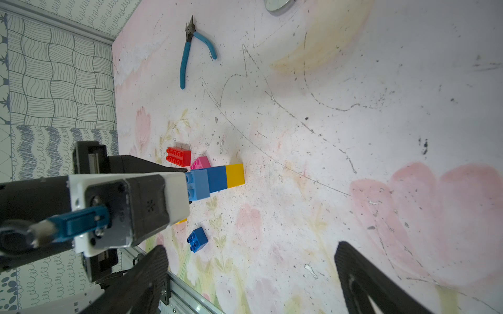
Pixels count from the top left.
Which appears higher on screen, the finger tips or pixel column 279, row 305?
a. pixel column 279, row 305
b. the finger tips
b.
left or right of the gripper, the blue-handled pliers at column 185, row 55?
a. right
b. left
b.
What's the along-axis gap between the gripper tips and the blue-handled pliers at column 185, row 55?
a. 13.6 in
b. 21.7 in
a.
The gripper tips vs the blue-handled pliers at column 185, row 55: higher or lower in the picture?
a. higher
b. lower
b.
